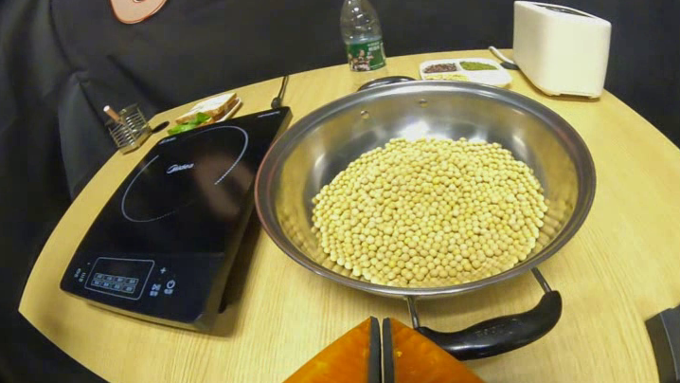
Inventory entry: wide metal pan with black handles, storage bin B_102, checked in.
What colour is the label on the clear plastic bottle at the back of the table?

The label is green.

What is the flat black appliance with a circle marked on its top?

It is an induction cooktop.

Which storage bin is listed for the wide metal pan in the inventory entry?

The pan is listed under storage bin B_102.

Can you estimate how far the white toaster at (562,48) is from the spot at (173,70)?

0.896 metres

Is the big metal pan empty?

No, it holds a heap of small round beans.

